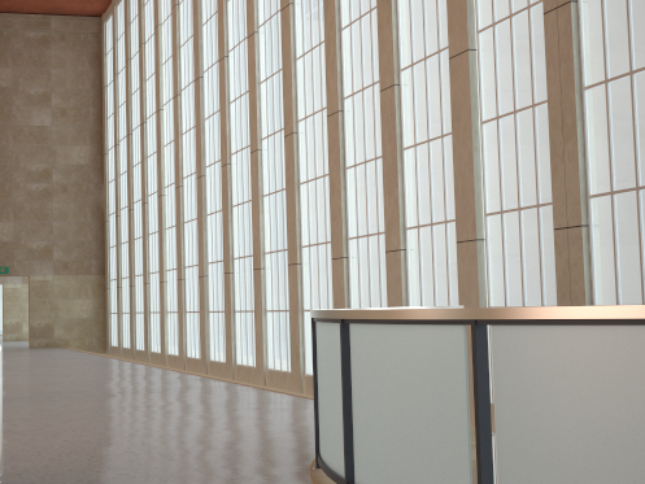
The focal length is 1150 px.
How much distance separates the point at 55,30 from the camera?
58.6 meters

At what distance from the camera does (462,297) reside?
71.3 feet

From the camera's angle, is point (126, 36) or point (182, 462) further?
point (126, 36)

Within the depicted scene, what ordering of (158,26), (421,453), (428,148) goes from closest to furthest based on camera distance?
(421,453)
(428,148)
(158,26)

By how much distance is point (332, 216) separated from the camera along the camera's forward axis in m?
28.0

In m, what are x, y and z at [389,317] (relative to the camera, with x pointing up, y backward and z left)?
(-0.61, -9.40, -0.54)

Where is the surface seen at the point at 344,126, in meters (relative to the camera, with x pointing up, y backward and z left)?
(2.76, -27.51, -0.51)

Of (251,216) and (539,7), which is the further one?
(251,216)

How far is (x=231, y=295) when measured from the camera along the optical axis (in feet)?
120

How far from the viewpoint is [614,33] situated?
17.4 metres

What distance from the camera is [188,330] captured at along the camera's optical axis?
4246 centimetres

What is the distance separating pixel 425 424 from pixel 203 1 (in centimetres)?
3302

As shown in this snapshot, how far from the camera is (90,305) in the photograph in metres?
58.6

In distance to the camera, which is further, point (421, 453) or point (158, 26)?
point (158, 26)

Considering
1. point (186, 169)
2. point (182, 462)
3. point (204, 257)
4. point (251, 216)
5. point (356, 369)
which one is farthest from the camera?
point (186, 169)

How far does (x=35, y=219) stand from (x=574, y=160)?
43826 mm

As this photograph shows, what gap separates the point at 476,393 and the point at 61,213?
52.2 m

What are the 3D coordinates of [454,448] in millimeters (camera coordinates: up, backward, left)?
(-1518, -8635, -964)

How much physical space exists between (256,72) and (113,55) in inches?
959

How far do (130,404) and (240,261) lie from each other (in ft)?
46.4

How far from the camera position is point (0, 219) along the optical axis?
57.3 m

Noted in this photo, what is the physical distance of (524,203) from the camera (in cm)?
1989

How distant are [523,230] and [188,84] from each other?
79.7ft
